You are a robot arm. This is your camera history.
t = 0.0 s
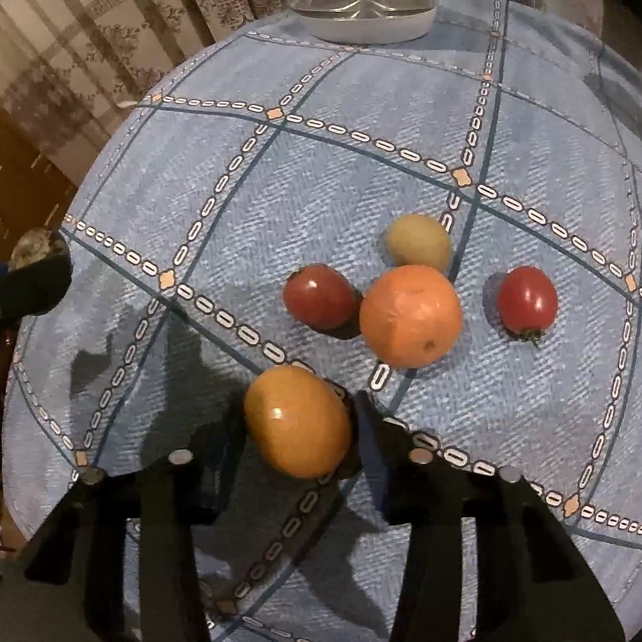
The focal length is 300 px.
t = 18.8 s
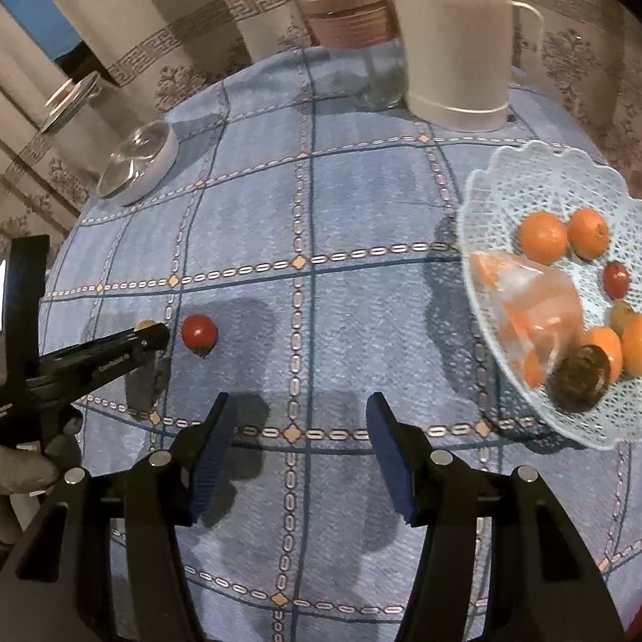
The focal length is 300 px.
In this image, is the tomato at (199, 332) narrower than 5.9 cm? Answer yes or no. yes
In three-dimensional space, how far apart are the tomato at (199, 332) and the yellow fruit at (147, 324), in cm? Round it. 6 cm
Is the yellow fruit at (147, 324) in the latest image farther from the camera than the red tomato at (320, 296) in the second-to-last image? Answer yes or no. yes
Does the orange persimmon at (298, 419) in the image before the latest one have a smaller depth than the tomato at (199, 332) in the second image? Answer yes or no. yes
